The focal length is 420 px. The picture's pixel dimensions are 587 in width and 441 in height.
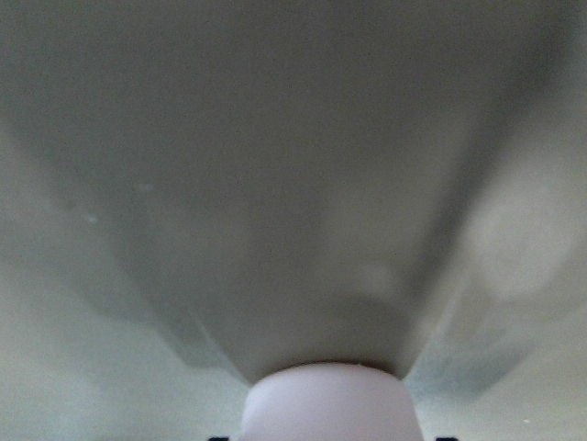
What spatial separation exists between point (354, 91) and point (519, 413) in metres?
0.199

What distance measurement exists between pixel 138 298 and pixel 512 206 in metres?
0.094

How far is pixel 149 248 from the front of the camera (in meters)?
0.095

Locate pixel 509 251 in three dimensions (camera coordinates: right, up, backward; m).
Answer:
(0.048, -0.007, -0.093)

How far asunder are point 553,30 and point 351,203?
4.1cm

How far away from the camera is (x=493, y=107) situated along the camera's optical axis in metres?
0.064

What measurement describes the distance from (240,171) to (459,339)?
0.304ft

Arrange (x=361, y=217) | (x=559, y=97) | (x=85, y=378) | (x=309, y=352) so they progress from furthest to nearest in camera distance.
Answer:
(x=85, y=378), (x=309, y=352), (x=361, y=217), (x=559, y=97)

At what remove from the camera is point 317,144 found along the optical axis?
2.75 inches

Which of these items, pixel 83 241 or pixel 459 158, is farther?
pixel 83 241

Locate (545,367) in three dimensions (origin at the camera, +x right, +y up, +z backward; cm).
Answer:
(9.0, -5.3, -15.0)

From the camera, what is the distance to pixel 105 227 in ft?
0.293

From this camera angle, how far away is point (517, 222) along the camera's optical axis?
8.6 centimetres

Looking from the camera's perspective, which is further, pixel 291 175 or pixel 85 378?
pixel 85 378

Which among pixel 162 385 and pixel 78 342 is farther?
pixel 162 385

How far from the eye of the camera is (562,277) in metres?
0.102

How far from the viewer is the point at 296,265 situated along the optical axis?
0.322 feet

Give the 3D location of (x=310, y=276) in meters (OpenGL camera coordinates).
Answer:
(0.004, -0.014, -0.102)

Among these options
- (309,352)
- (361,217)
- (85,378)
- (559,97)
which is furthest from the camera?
(85,378)

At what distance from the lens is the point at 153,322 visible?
12.6cm

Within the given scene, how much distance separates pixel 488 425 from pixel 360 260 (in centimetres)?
17.4

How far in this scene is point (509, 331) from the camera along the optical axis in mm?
125

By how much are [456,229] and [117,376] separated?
0.138m
